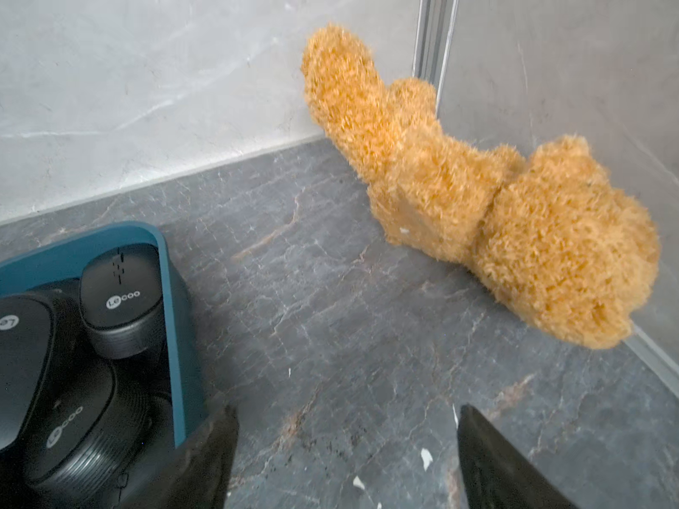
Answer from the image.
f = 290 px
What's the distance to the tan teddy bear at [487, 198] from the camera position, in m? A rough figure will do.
About 0.21 metres.

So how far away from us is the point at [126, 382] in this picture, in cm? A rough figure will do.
19 centimetres.

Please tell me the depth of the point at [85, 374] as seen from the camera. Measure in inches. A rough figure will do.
8 inches, roughly.

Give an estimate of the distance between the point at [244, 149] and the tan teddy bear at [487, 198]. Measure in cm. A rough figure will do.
~36 centimetres

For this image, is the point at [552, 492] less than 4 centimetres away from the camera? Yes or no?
No

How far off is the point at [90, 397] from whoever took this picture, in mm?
The point at [90, 397] sits about 176 millimetres away.

